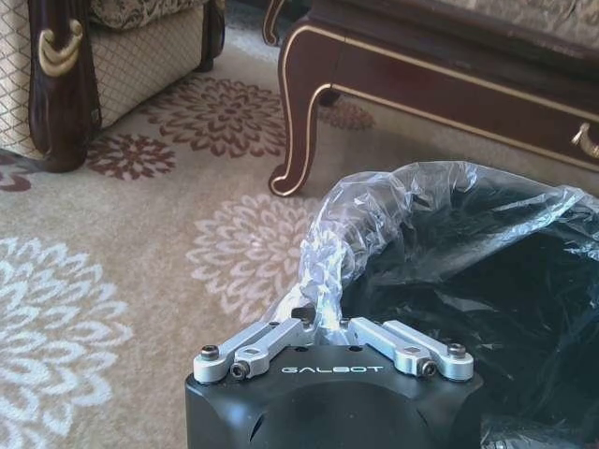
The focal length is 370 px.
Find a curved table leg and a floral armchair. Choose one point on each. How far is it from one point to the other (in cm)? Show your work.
Curved table leg: at (311, 49), depth ≈ 73.6 cm
Floral armchair: at (81, 61), depth ≈ 75.8 cm
Difference across the image ≈ 47.5 cm
Depth difference = 75.8 − 73.6 = 2.2 cm
Total distance = √(difference across the image² + depth difference²) = √(47.5² + 2.2²) = 47.6 cm
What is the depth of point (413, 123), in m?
1.583
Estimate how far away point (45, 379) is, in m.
0.518
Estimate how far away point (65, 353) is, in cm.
55.1
